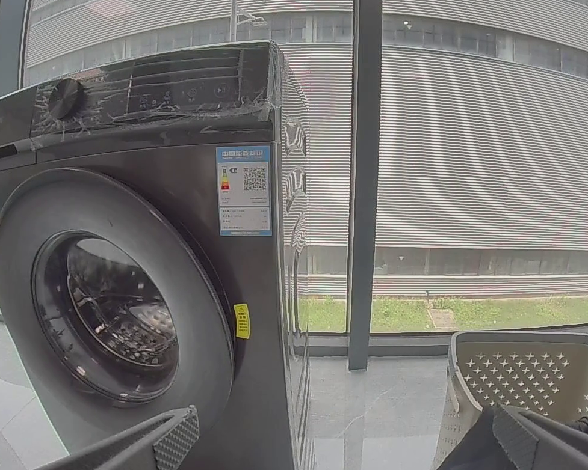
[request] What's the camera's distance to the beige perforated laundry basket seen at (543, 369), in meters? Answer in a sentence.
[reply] The beige perforated laundry basket seen at (543, 369) appears at a camera distance of 0.538 m.
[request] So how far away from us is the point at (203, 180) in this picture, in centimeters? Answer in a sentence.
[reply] Looking through the camera, the point at (203, 180) is about 38.6 cm away.
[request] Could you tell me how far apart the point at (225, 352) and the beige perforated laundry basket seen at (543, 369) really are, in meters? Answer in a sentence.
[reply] The vector from the point at (225, 352) to the beige perforated laundry basket seen at (543, 369) has a length of 0.693 m.
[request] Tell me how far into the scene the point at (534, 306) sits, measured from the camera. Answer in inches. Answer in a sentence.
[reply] From the lens, the point at (534, 306) is about 40.8 in away.
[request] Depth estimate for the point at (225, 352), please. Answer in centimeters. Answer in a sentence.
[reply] Seen from the camera, the point at (225, 352) lies at a depth of 39.1 cm.
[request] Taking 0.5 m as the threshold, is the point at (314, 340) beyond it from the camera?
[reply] Yes.
